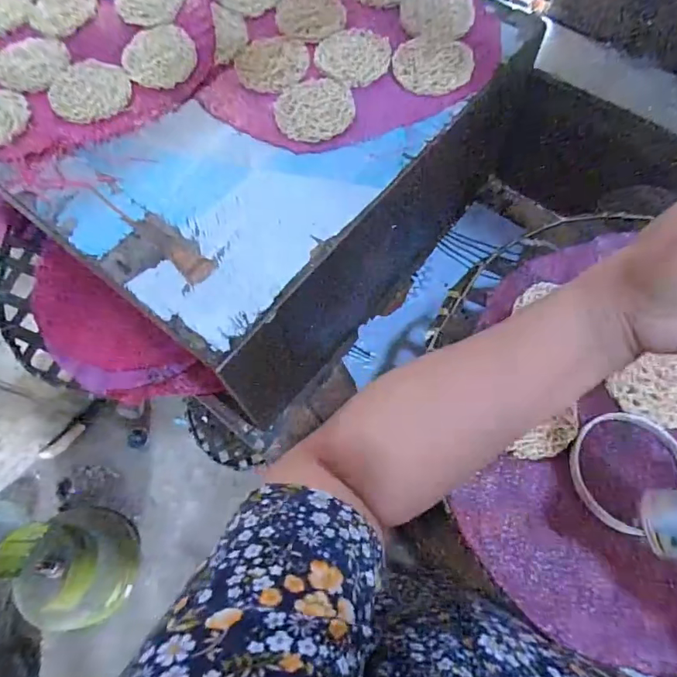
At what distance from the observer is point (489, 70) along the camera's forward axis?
0.49 m

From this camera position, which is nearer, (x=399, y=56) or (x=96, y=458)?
(x=399, y=56)

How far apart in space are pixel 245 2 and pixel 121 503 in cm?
123.6

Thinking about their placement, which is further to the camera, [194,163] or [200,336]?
[194,163]

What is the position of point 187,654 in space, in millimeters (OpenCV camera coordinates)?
(-57, 120, 179)

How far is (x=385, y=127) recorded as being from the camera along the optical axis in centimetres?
47.2

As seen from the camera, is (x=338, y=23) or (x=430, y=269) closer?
(x=338, y=23)

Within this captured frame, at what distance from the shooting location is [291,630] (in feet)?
0.60

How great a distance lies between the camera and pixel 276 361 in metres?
0.59

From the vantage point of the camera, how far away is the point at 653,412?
378 mm

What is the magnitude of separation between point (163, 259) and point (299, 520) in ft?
0.92

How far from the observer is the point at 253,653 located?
0.18 m

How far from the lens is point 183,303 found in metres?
0.40

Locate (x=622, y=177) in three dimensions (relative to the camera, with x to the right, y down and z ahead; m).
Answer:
(0.415, -0.235, 0.692)

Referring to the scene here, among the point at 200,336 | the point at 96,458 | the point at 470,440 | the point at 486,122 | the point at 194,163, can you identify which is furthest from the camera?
the point at 96,458

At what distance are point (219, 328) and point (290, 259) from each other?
0.281 feet

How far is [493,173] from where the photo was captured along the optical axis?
2.316ft

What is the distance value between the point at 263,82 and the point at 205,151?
103mm

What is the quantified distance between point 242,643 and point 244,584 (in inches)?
1.04

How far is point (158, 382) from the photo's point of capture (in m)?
0.60

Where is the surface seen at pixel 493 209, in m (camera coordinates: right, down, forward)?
(0.234, -0.195, 0.715)

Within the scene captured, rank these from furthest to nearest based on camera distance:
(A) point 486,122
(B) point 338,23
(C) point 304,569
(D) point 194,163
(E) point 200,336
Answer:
(A) point 486,122
(B) point 338,23
(D) point 194,163
(E) point 200,336
(C) point 304,569

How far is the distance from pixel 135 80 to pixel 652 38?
0.70m
